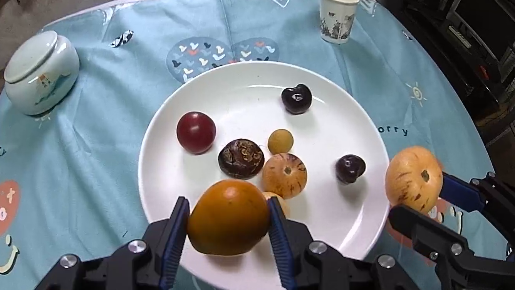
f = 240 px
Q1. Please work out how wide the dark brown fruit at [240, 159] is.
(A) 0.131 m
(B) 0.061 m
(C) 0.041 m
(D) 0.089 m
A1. C

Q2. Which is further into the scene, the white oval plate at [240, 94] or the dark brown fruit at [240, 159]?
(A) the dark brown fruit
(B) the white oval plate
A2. B

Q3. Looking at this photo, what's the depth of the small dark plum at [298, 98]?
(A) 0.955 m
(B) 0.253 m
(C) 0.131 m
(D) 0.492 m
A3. B

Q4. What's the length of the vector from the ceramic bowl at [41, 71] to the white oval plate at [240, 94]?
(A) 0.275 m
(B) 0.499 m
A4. A

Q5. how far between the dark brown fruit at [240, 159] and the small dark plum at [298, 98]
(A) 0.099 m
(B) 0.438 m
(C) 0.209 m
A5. A

